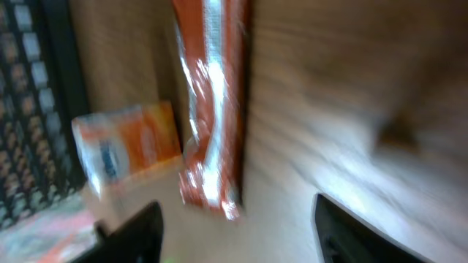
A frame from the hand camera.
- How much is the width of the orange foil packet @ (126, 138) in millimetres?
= 50
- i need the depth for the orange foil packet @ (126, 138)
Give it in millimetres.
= 178
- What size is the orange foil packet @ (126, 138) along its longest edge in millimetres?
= 74
